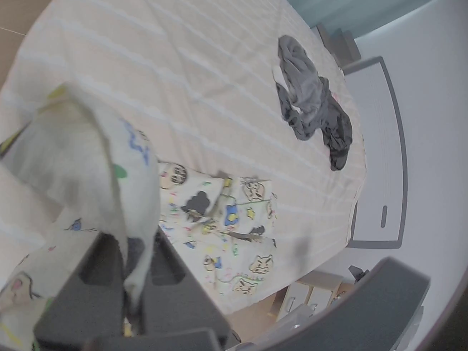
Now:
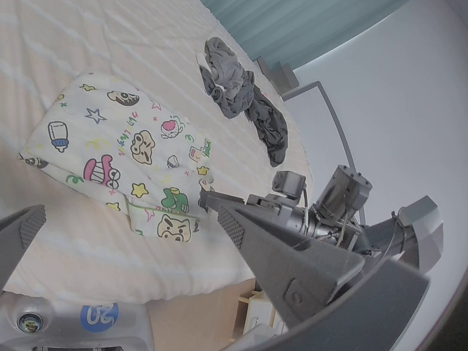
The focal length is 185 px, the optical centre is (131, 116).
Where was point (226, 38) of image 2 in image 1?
[291, 17]
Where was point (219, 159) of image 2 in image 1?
[288, 193]
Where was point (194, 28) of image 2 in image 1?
[263, 22]
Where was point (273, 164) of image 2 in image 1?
[333, 169]
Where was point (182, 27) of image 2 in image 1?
[255, 30]
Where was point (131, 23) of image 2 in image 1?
[209, 58]
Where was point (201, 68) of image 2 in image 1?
[278, 86]
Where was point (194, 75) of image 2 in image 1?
[272, 102]
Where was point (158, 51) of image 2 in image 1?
[239, 88]
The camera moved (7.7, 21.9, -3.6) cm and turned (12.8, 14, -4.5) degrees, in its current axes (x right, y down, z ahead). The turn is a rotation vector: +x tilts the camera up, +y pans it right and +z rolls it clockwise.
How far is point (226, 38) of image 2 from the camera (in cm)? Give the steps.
Same point in image 1: (291, 17)
Lens distortion: too large to triangulate
Depth by eye ≈ 106.7 cm
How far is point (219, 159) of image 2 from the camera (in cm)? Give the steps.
Same point in image 1: (288, 193)
Lens distortion: too large to triangulate
Depth by eye ≈ 45.4 cm
